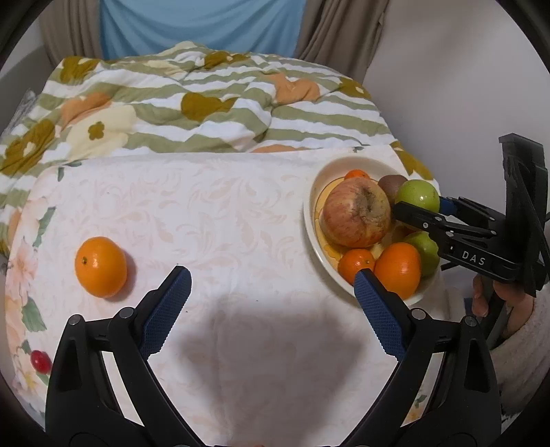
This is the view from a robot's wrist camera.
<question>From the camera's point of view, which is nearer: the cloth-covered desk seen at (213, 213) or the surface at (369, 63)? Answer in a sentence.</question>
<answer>For the cloth-covered desk seen at (213, 213) versus the surface at (369, 63), closer to the camera is the cloth-covered desk seen at (213, 213).</answer>
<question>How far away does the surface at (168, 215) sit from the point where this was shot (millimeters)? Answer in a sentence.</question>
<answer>The photo places the surface at (168, 215) at a depth of 212 mm.</answer>
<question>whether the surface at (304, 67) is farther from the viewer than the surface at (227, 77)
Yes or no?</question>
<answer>Yes.</answer>
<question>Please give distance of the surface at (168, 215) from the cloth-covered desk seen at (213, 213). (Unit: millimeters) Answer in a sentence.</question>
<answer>The vector from the surface at (168, 215) to the cloth-covered desk seen at (213, 213) has a length of 51 mm.</answer>
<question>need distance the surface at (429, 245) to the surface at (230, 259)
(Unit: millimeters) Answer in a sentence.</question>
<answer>Between the surface at (429, 245) and the surface at (230, 259), the distance is 216 mm.</answer>
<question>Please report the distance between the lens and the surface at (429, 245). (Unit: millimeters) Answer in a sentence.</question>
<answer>Looking through the camera, the surface at (429, 245) is about 187 mm away.</answer>
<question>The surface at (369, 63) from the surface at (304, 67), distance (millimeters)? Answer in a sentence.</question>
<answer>The distance of the surface at (369, 63) from the surface at (304, 67) is about 451 mm.</answer>
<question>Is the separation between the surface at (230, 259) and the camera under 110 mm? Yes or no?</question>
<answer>No.</answer>
